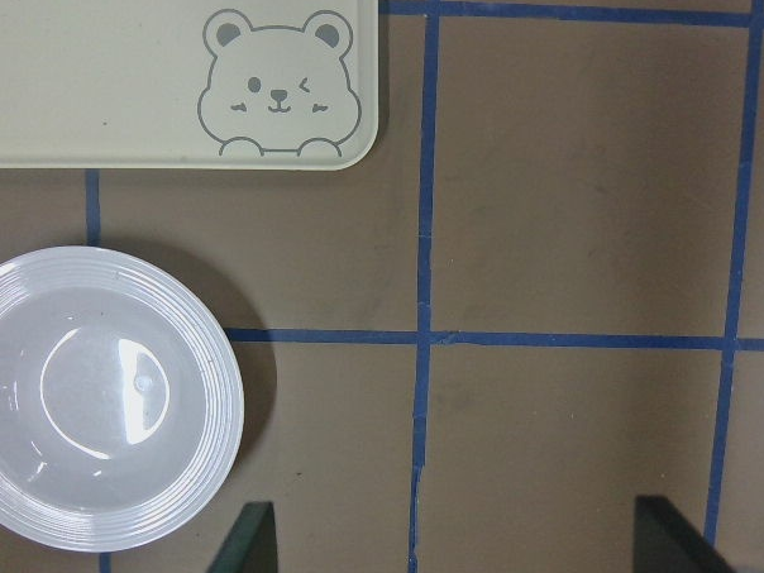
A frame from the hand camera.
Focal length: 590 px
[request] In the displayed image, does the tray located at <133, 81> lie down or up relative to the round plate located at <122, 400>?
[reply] up
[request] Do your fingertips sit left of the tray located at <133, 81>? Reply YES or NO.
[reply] NO
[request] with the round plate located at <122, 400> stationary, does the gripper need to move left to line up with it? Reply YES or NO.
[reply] YES
